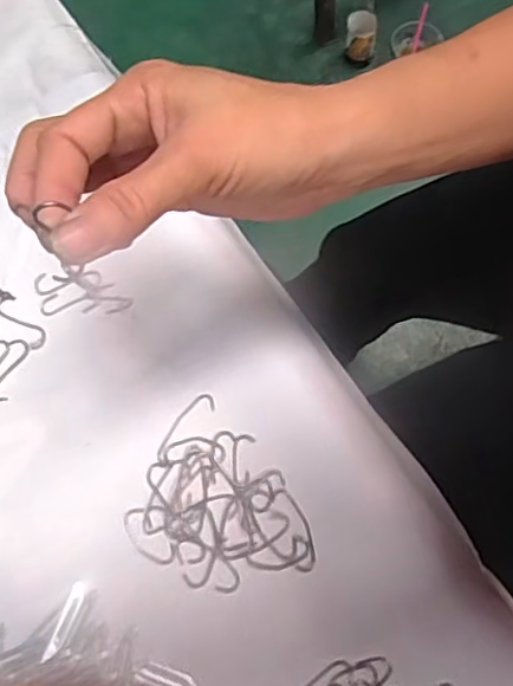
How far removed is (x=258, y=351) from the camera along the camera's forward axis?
0.391m

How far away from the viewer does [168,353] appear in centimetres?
39.8

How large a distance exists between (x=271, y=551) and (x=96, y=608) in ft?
0.289

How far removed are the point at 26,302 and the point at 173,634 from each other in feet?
0.623

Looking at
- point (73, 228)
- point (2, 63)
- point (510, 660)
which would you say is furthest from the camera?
point (2, 63)

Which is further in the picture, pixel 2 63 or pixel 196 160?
pixel 2 63

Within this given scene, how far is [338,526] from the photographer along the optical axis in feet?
1.207

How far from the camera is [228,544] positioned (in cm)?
37.3

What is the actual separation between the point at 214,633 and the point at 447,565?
4.60 inches

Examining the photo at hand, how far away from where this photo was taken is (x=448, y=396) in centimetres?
51.5

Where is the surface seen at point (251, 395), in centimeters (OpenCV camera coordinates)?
(-0.2, 2.5, 38.6)

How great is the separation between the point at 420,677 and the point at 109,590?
0.153 m

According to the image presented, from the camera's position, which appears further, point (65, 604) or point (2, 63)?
point (2, 63)

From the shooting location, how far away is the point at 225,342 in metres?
0.395

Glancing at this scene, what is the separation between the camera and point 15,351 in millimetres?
405

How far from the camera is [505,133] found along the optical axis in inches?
11.24

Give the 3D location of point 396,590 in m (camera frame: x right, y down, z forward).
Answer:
(0.069, 0.115, 0.358)

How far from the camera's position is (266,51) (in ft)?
4.193

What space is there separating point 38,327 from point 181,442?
10.6 cm

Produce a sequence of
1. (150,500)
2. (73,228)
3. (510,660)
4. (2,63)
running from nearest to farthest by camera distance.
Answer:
(73,228)
(510,660)
(150,500)
(2,63)

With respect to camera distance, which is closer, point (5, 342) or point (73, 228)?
point (73, 228)

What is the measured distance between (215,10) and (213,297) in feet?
3.935

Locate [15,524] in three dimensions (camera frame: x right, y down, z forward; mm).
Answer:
(-120, 86, 386)
